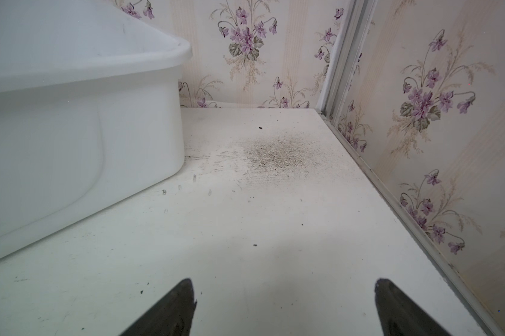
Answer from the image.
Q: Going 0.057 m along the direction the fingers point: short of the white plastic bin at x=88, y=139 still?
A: yep
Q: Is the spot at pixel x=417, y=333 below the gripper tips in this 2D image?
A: Yep.
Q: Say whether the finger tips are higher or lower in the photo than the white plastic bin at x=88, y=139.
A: In the photo, the finger tips appear lower than the white plastic bin at x=88, y=139.
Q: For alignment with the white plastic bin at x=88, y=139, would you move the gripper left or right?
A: Confirmed: left.
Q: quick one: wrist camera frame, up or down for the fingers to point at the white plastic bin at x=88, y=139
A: It's up.
